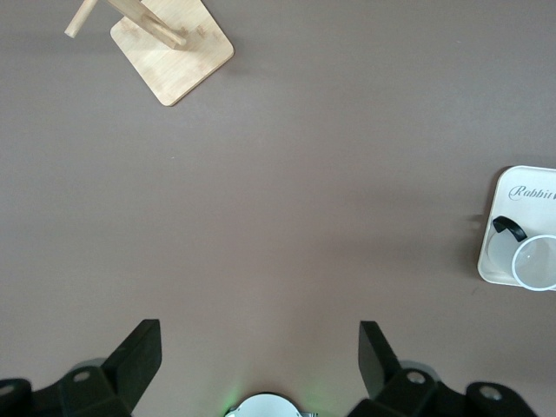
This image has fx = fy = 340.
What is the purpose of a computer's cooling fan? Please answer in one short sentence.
It moves air to carry heat away from the components.

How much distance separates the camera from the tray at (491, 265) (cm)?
62.5

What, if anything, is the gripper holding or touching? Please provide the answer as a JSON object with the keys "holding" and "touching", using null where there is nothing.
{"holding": null, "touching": null}

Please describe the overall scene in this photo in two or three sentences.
The photo shows a mostly empty greyish-brown surface viewed from above, with two black gripper fingers and a white rounded part visible along the bottom edge. A light wooden stand with a square base and pegs is partly visible at the upper left. At the right edge, a clear cup with a black handle lies on a white tray that bears dark lettering.

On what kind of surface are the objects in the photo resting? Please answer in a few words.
A plain, smooth greyish-brown surface.

